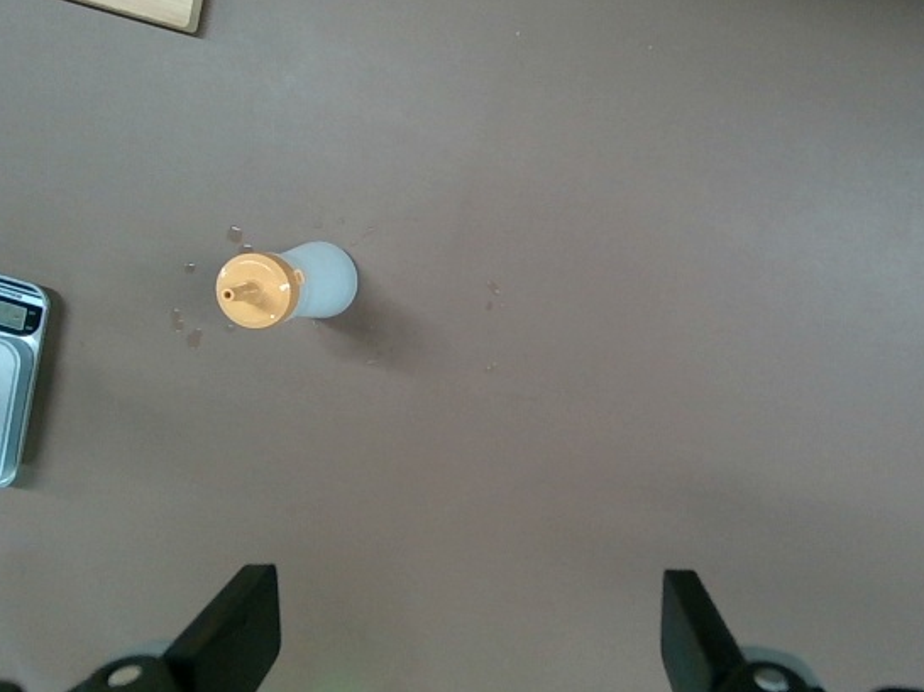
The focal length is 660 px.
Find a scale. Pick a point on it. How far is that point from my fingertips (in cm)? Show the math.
Where the fingertips would meet: at (475, 582), depth ≈ 16.4 cm
Scale: at (9, 307), depth ≈ 60.0 cm
Ahead = object depth - fingertip depth = 60.0 - 16.4 = 43.6 cm
Right of the fingertips ≈ -46.0 cm
Down from the fingertips ≈ -9.4 cm
Distance = √(ahead² + right² + down²) = √(43.6² + (-46.0)² + (-9.4)²) = 64.1 cm
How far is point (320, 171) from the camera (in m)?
0.601
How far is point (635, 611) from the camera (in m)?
0.662
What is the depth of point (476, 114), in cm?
59.3
